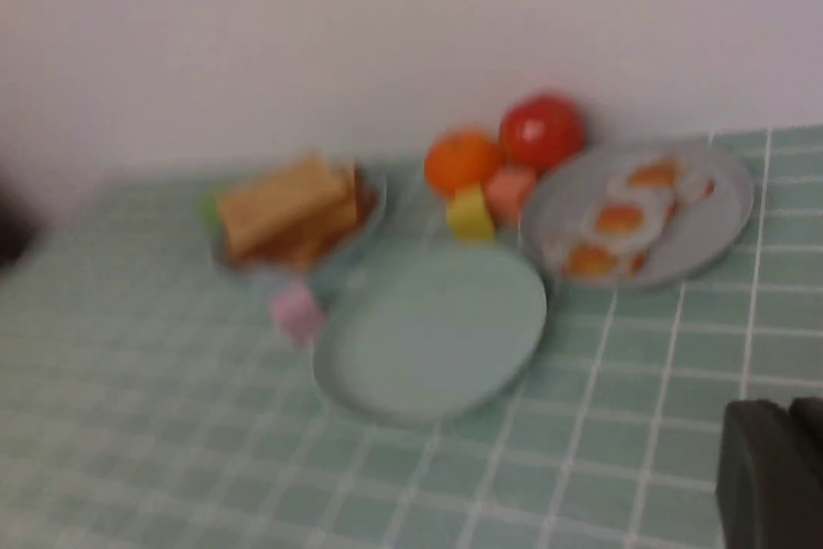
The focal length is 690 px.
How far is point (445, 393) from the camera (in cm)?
49.8
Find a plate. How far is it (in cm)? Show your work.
Pixel: (429, 338)
Edges: (312, 367), (546, 303)
Size in the image = sqrt((546 - 312)**2 + (367 - 303)**2) = 243 px
Actual size ~ 18.6 cm
Distance from the camera = focal length * actual size / size in the image = 690 * 18.6 / 243 = 52.8 cm
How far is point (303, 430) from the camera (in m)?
0.519
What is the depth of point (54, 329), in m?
0.721
